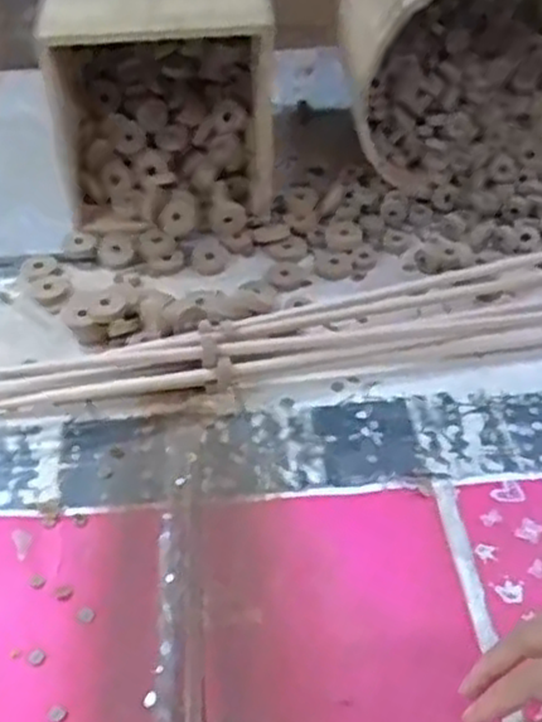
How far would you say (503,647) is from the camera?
1.435 ft

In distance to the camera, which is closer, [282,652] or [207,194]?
[282,652]

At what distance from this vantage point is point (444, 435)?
654mm

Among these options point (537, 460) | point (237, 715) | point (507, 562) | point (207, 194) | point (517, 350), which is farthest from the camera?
point (207, 194)

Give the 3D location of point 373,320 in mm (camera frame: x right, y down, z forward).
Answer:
(88, -34, 730)

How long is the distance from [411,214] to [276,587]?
435 millimetres

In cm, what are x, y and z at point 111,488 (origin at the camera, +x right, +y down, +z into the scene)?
(-12.1, 9.6, 61.8)

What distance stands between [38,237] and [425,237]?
37.9 cm

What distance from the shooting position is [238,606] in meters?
0.54

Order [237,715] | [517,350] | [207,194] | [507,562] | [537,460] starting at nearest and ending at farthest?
[237,715]
[507,562]
[537,460]
[517,350]
[207,194]

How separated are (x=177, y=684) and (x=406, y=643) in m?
0.15

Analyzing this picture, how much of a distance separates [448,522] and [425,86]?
1.581ft

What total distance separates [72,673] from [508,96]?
0.70 metres

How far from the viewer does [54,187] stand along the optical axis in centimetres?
88.1

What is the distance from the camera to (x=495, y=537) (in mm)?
585

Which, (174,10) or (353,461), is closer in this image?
(353,461)

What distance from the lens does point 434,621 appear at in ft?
1.76

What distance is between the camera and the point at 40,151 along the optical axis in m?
0.94

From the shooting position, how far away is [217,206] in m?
0.82

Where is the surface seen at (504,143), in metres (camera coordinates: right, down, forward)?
(0.231, -0.215, 0.868)

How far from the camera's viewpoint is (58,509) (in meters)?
0.60

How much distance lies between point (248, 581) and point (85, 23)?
1.572 ft

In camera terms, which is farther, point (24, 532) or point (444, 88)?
point (444, 88)
